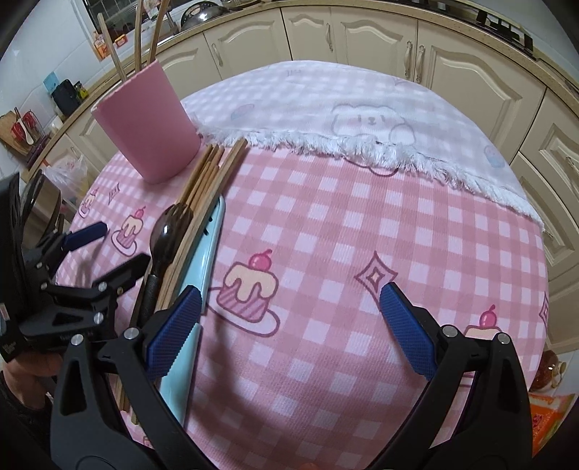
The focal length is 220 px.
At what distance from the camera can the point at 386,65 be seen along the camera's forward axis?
0.594 metres

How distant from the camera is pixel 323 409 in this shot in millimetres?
88

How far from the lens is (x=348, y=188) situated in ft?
0.508

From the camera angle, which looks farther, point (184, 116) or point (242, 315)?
point (184, 116)

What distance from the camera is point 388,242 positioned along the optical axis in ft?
0.425

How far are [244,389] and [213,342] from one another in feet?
0.116

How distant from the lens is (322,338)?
109mm

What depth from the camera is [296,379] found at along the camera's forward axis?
3.93 inches

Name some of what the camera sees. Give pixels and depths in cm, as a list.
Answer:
- blue case (202, 260): 14.1 cm

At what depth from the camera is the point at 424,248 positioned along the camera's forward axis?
12.2 cm

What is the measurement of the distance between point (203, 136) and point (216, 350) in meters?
0.202

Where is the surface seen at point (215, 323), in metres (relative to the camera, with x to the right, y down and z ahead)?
(-0.047, 0.063, 0.124)

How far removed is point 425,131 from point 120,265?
27.2cm

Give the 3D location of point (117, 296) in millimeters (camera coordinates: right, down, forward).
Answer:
(-115, 48, 108)

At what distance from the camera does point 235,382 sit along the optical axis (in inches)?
4.05

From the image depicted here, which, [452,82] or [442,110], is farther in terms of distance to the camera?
[452,82]

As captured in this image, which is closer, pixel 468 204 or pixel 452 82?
pixel 468 204

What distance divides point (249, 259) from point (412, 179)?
13.1cm
